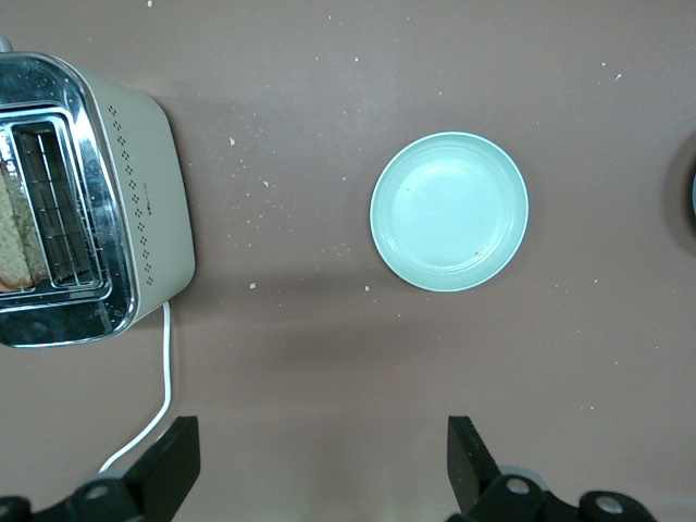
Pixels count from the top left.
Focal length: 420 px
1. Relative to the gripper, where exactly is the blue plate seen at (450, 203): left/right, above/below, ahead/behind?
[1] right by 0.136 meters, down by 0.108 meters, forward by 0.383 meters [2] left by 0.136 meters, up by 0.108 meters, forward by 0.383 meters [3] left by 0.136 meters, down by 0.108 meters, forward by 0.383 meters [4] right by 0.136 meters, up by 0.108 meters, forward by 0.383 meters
4
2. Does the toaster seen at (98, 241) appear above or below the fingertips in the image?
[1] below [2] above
2
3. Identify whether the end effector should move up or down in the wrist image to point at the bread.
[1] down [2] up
2
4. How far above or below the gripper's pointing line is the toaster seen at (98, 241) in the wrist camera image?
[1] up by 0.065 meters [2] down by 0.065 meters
1
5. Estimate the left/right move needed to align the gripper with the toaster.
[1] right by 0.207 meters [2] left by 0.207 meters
2
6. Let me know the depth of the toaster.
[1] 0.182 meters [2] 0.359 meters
2
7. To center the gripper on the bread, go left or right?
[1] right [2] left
2
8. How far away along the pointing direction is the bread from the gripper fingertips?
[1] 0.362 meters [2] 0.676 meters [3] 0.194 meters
3
